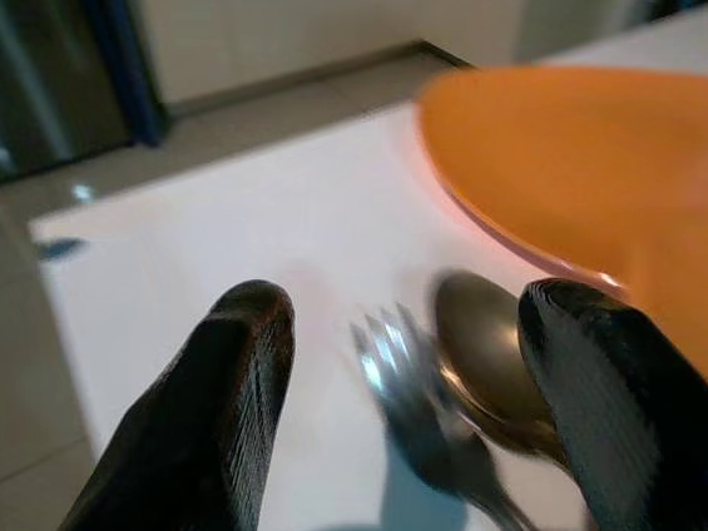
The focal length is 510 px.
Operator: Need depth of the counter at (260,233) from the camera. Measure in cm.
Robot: I'd estimate 24.0 centimeters.
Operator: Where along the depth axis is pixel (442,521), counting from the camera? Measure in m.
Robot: Estimated at 0.148 meters.
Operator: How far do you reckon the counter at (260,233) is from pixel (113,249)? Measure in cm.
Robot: 6.7 centimeters or so.
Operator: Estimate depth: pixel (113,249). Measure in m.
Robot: It's roughly 0.237 meters from the lens.
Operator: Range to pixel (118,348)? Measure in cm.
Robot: Close to 20.0 centimeters.
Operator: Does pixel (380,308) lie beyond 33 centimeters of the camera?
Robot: No
